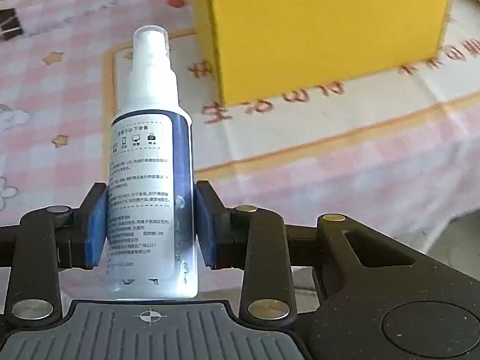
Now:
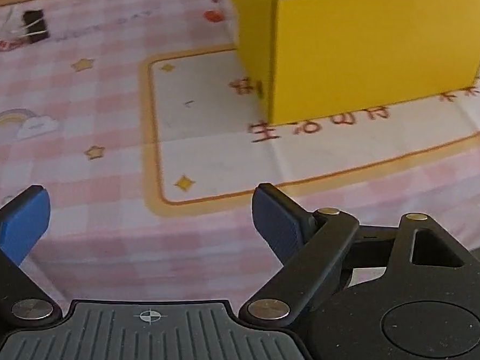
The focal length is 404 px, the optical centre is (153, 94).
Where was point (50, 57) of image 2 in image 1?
[24, 52]
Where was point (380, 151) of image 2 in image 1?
[332, 127]
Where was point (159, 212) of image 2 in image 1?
hidden
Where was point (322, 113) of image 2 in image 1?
[275, 92]
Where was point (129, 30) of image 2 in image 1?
[97, 21]
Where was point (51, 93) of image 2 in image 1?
[23, 87]
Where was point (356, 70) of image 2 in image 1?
[303, 49]
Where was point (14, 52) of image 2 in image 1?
out of view
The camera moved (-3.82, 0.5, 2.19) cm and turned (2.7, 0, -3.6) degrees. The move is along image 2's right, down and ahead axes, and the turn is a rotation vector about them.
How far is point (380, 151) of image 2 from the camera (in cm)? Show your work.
Same point in image 1: (332, 127)
Lens distortion: too large to triangulate
Depth by eye: about 29.0 cm
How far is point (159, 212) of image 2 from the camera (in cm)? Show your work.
Same point in image 1: hidden, so can't triangulate
Depth by eye: about 28.3 cm
